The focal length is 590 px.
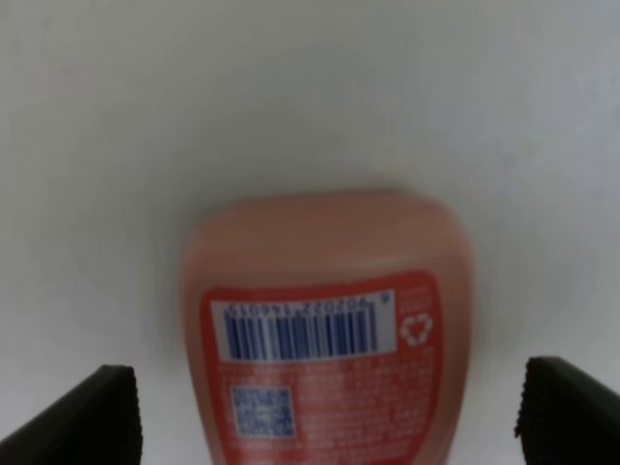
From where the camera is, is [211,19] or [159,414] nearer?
[211,19]

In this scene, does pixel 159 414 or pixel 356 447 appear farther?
pixel 159 414

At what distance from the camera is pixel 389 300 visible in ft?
0.376

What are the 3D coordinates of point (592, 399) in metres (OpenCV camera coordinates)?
(0.044, 0.026, 0.091)

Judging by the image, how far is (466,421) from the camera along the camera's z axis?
156mm

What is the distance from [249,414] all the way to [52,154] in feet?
0.233

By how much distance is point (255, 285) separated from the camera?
0.114 meters

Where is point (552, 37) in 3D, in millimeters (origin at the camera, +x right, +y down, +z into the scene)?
(50, -39, 121)

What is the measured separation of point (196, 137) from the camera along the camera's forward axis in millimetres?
130

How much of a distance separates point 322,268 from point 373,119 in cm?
3.7

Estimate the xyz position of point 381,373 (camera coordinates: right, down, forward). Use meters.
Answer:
(0.015, 0.029, 0.120)

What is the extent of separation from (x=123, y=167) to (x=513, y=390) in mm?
110

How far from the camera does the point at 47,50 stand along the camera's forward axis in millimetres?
123

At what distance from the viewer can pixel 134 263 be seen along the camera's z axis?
0.141m

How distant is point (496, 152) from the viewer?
13.0cm

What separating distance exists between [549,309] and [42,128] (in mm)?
124

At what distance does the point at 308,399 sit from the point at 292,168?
50mm

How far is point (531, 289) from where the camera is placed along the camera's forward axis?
14.2cm

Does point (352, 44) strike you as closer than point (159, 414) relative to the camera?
Yes

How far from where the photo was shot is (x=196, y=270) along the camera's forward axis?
0.389 feet

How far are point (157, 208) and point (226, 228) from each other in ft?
0.072
